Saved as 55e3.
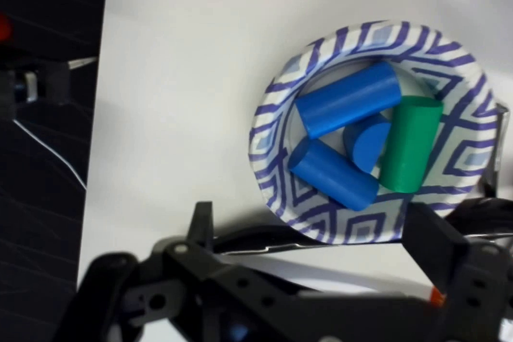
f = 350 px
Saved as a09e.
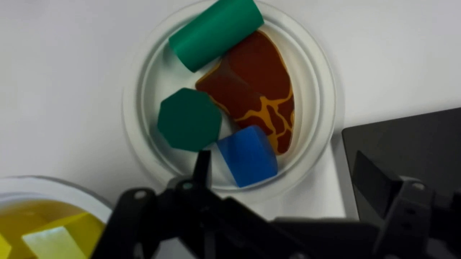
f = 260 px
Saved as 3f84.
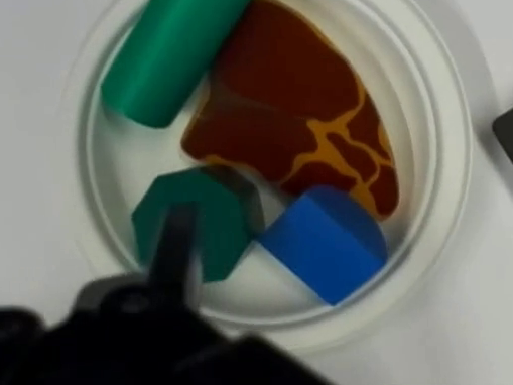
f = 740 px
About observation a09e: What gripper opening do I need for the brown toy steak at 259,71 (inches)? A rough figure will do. ~3 inches
